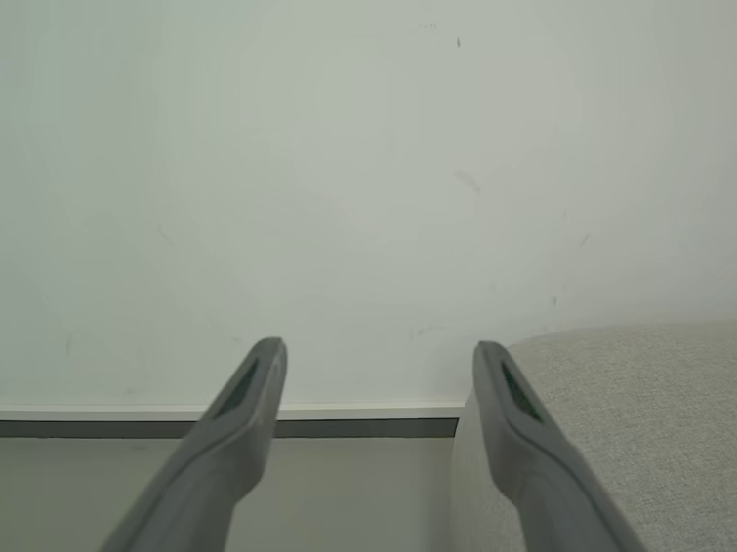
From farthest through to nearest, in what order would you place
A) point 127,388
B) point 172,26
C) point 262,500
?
point 127,388 > point 262,500 > point 172,26

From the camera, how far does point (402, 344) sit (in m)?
0.734

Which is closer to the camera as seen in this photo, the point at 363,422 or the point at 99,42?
the point at 99,42

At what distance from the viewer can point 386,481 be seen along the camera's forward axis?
716mm

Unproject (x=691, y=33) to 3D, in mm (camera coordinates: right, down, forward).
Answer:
(370, -279, 549)

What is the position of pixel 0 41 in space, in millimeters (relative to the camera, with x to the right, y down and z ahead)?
(-452, -288, 608)

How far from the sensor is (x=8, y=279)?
2.406ft

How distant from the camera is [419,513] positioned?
25.88 inches

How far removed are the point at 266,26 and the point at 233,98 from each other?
0.300ft

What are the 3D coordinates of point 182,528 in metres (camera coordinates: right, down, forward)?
(-0.027, 0.036, 0.066)

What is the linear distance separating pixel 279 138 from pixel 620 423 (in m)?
0.508

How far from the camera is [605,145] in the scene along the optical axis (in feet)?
1.984

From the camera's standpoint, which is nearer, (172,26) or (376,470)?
(172,26)

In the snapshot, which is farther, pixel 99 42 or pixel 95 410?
pixel 95 410

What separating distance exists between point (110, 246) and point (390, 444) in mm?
530

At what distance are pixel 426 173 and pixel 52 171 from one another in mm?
503

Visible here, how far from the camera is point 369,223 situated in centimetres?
66.4

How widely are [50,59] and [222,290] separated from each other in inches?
13.83

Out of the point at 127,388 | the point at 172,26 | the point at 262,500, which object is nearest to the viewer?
the point at 172,26

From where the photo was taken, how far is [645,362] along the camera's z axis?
0.367 meters

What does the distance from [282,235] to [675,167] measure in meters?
0.525

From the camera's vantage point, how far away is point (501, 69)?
581 millimetres

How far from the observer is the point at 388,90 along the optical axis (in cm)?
60.0
